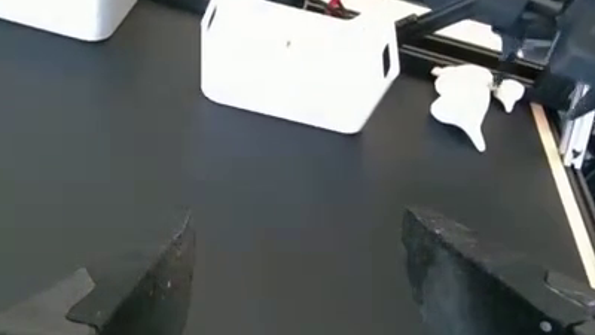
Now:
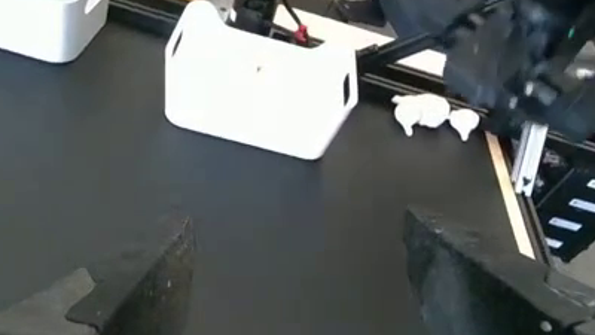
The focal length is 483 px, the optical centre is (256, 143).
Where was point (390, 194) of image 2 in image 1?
[433, 168]
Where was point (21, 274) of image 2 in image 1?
[67, 249]
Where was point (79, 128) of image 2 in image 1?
[117, 106]
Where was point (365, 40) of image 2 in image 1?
[401, 11]
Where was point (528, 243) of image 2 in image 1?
[580, 218]
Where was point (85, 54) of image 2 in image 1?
[120, 31]
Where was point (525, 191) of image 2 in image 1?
[575, 164]
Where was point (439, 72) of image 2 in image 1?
[481, 42]
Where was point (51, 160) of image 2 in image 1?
[91, 137]
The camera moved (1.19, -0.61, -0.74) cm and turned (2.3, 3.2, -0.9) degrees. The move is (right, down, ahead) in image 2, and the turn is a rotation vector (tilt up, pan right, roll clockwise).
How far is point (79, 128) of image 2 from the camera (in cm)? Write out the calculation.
In image 1: (117, 106)
Lens distortion: small
With the camera's turn undone = (117, 106) rotated by (-2.3, -3.2, 0.9) degrees = (88, 123)
Parallax in x = 88 - 79 = 9 px, too small to triangulate
Depth ≈ 47.5 cm
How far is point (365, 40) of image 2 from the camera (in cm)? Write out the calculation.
In image 1: (401, 11)
Lens distortion: small
With the camera's turn undone = (401, 11) rotated by (-2.3, -3.2, 0.9) degrees = (373, 35)
Parallax in x = 373 - 365 = 8 px, too small to triangulate
Depth ≈ 72.3 cm
